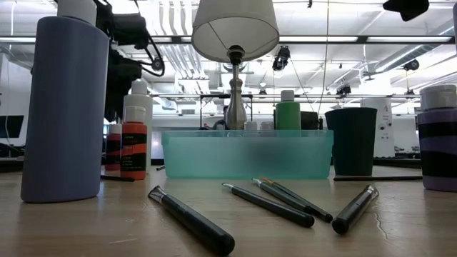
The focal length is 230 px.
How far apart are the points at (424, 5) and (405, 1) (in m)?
0.052
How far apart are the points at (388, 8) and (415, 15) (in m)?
0.077
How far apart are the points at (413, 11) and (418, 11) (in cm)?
1.2
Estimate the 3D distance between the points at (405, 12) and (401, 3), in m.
0.021
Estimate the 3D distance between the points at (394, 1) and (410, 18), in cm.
7.1
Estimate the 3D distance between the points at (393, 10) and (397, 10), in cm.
0.6
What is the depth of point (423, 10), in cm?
43.5
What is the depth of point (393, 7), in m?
0.415
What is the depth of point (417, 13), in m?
0.441
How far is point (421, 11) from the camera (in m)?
0.436
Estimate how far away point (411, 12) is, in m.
0.431
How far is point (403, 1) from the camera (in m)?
0.419
